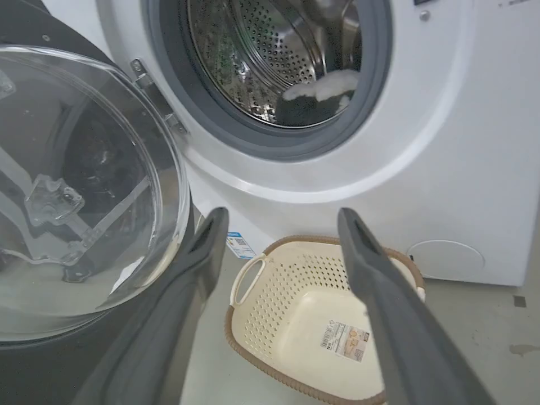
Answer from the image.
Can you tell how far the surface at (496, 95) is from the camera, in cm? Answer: 25.7 centimetres
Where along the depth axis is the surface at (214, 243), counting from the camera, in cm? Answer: 9.0 centimetres
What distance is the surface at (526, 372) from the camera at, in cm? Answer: 36.8 centimetres
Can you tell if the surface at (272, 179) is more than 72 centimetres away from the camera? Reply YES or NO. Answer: NO
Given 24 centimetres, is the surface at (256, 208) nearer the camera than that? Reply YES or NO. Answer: NO
